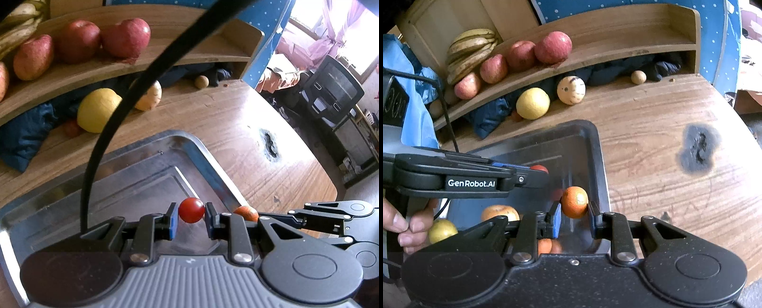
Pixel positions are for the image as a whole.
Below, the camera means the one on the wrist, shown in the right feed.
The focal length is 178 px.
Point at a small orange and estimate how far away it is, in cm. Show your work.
Pixel: (574, 202)
Opposite edges: (574, 186), (574, 218)
Apparent size = 218 − 186 = 32 px
Real size ≈ 2.7 cm
Distance from the camera = focal length × real size ÷ apparent size = 178 × 2.7 ÷ 32 = 15.0 cm
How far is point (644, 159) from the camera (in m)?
0.206
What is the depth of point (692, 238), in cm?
6.0
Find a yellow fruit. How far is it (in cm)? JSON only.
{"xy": [442, 230], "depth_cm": 18.6}
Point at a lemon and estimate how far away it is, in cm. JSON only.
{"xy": [532, 103], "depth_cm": 27.8}
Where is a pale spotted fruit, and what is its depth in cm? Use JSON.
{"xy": [571, 90], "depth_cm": 27.7}
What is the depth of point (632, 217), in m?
0.174
